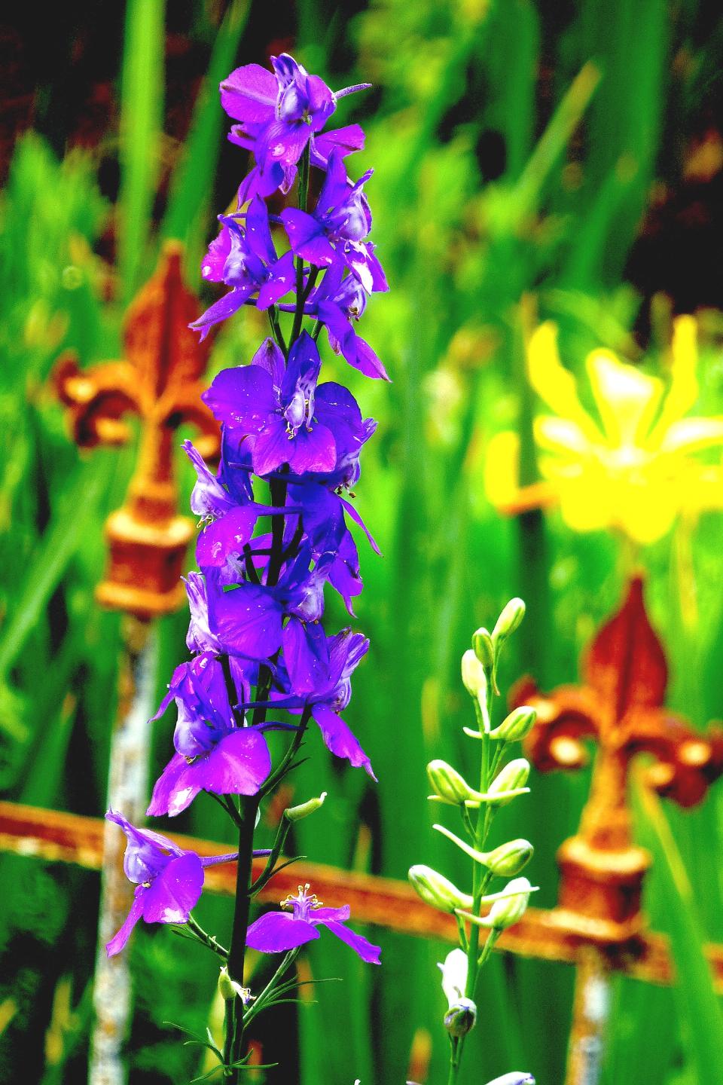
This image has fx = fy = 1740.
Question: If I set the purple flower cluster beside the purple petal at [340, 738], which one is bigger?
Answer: purple flower cluster

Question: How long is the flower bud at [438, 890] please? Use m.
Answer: 0.017

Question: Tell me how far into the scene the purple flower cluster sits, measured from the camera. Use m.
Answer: 0.398

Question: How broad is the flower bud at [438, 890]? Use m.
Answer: 0.007

